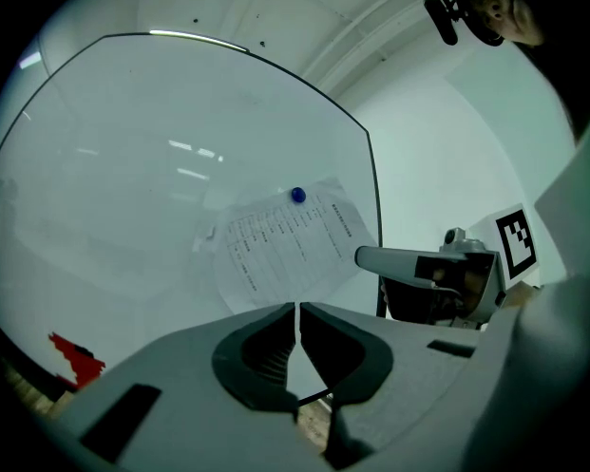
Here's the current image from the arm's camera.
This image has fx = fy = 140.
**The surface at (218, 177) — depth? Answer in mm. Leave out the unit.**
194

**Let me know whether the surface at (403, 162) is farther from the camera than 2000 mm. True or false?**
false

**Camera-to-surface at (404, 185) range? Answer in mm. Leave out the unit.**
757

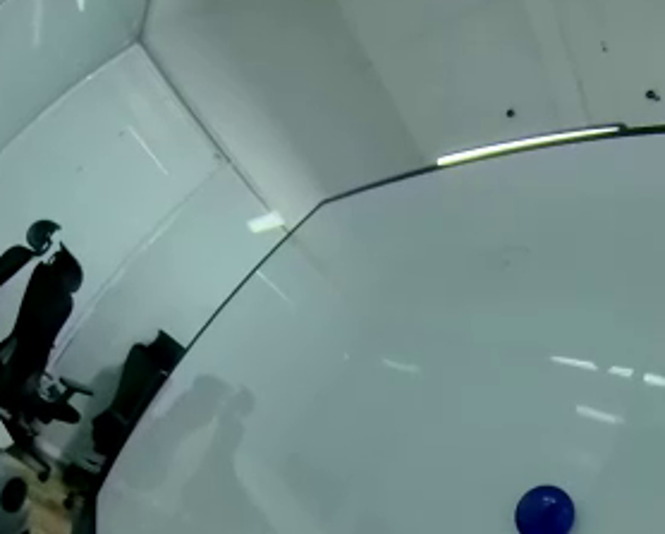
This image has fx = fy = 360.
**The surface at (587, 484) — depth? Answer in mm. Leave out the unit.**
115

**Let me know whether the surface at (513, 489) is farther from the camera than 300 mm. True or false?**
false

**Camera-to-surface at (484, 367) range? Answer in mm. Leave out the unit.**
223

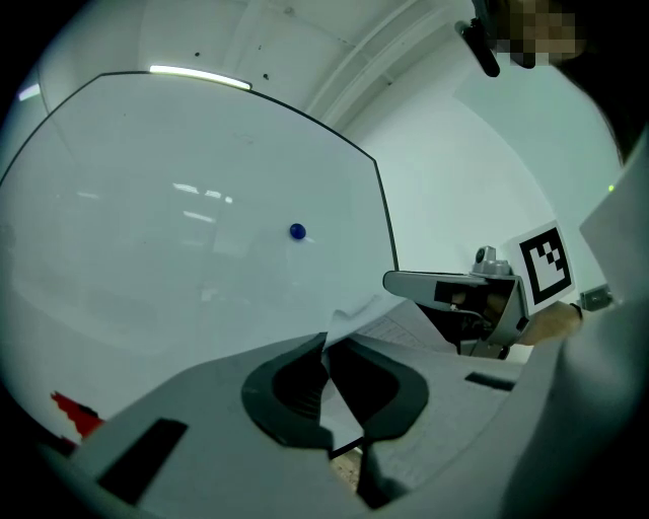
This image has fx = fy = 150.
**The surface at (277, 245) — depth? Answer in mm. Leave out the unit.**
239

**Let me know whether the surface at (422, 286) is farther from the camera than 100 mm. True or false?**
true

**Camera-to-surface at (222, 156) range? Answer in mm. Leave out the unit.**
219

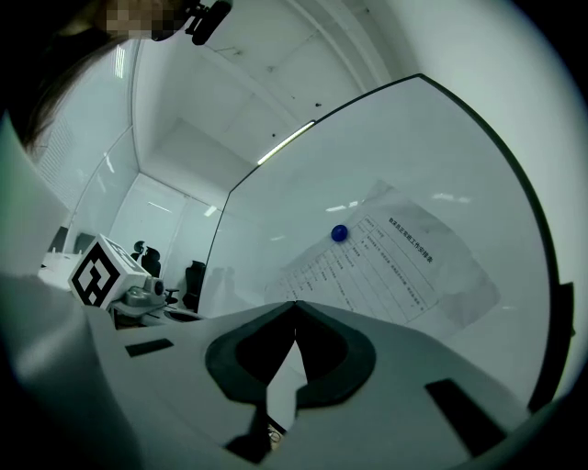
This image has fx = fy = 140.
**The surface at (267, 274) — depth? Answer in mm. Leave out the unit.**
329

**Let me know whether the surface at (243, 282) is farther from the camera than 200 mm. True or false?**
true

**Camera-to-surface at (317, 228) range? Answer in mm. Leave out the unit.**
273

